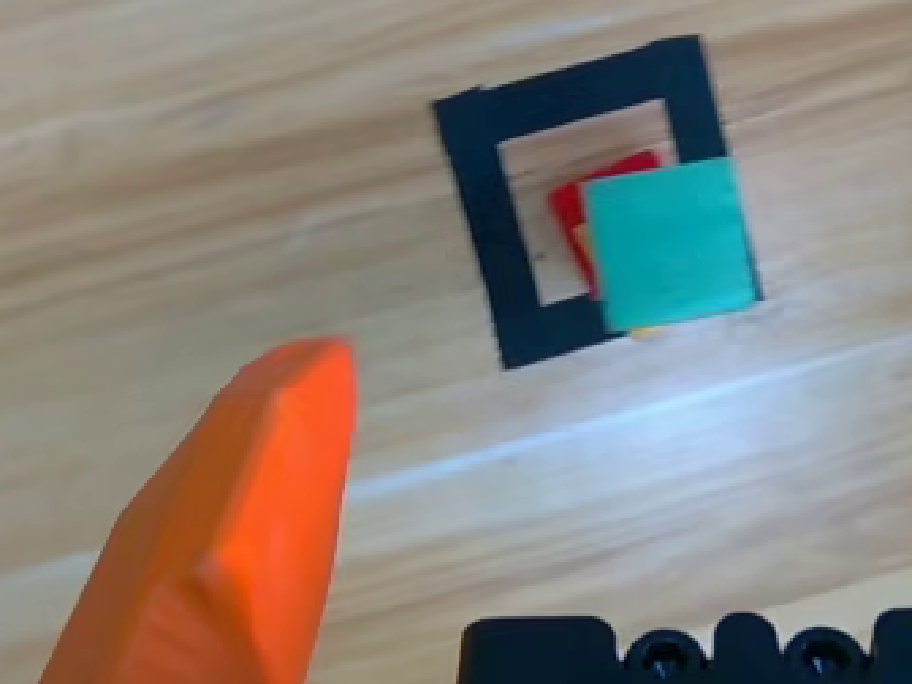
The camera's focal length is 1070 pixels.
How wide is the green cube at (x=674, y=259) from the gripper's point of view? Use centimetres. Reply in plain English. Something like 5cm.
